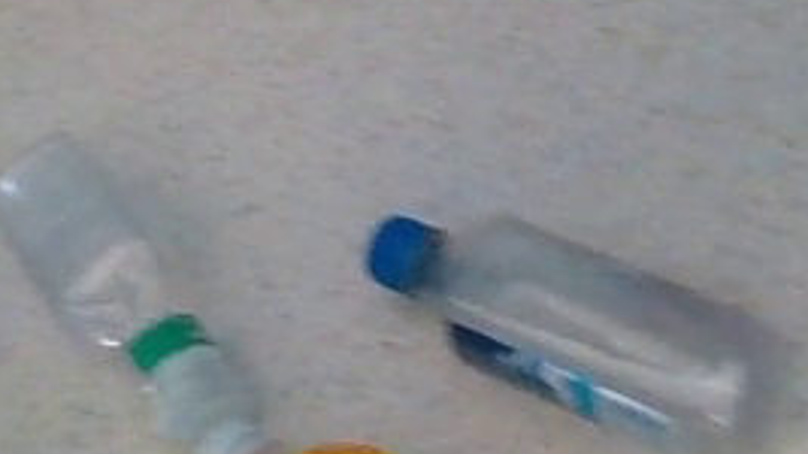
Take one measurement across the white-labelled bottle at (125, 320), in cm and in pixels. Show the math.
Actual span: about 4.4 cm
Edge pixels: (92, 344), (176, 284)
Apparent span = sqrt((176 - 92)^2 + (344 - 284)^2) = 103 px
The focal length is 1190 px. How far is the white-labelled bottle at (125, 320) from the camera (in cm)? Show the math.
Distance from the camera = focal length * actual span / apparent span = 1190 * 4.4 / 103 = 50.8 cm
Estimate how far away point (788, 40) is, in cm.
50.2
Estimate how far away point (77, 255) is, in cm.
52.3
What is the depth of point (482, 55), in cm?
56.1
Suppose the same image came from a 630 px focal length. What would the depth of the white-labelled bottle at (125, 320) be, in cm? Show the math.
Distance from the camera = focal length * actual span / apparent span = 630 * 4.4 / 103 = 26.9 cm
